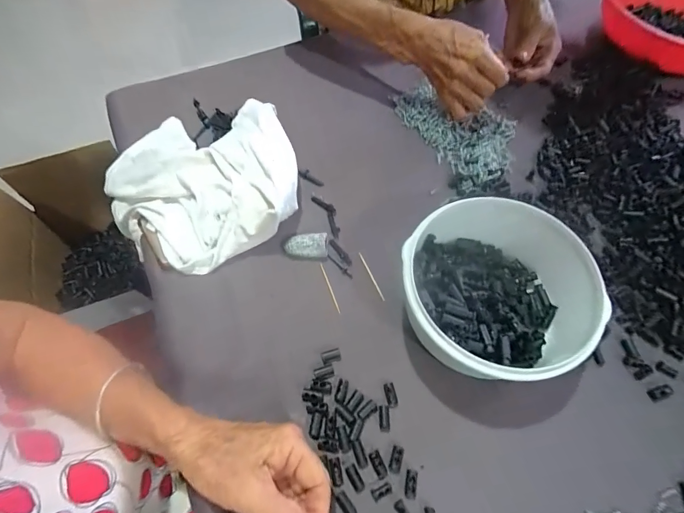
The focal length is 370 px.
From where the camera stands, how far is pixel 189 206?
414mm

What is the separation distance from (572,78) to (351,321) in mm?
476

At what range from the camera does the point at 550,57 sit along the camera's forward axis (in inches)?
18.41

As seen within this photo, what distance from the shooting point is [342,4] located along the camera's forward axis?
0.46 m

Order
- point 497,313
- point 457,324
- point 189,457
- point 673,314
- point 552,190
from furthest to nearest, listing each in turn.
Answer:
1. point 552,190
2. point 673,314
3. point 497,313
4. point 457,324
5. point 189,457

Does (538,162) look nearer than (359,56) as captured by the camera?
Yes

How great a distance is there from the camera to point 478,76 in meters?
0.42

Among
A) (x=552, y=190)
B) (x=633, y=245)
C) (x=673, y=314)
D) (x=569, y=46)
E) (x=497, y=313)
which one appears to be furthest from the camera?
(x=569, y=46)

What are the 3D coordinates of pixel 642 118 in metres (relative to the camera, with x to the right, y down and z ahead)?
(0.372, -0.171, 0.457)

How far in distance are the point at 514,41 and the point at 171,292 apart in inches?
21.16

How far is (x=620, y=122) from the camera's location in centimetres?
45.4

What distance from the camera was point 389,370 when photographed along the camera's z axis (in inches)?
13.43

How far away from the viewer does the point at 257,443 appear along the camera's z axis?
25.8 centimetres

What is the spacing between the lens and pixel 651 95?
494 millimetres

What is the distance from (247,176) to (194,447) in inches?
10.28

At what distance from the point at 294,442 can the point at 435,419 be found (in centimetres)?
13.1

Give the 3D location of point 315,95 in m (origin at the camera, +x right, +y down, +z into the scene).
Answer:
(-0.037, -0.231, 0.529)

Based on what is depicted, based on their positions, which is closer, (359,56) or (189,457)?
(189,457)

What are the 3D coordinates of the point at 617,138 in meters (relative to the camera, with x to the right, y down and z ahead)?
(0.329, -0.141, 0.442)

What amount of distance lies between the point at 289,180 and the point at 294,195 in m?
0.02

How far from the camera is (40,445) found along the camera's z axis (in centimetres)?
22.9

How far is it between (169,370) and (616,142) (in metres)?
0.55
